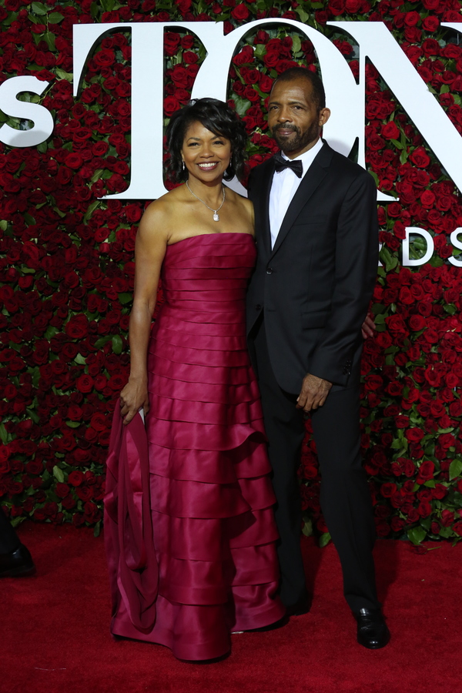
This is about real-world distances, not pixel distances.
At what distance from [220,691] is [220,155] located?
1.77 metres

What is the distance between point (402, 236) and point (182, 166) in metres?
1.33

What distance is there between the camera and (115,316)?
3.76m

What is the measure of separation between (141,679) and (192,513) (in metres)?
0.55

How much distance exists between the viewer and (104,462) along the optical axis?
3844 mm

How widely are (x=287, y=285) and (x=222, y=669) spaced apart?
51.6 inches

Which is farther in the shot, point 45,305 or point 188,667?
point 45,305

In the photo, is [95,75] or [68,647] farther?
[95,75]

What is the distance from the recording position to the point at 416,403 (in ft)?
12.3

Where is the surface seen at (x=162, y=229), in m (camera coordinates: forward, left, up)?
(2.61, 0.24, 0.40)

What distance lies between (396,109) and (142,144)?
4.04 ft

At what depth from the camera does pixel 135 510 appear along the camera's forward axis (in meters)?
2.69

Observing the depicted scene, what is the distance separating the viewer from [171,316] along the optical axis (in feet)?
8.88

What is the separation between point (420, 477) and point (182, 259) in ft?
5.93

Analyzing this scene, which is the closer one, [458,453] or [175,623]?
[175,623]

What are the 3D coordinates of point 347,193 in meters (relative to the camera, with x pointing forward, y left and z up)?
(2.58, -0.40, 0.52)

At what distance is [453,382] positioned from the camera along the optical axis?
12.1 feet

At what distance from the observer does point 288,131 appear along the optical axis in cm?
267

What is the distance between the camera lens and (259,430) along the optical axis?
2770mm

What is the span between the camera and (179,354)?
2.68 m

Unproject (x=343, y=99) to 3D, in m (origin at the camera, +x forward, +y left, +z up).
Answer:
(3.58, -0.53, 1.16)
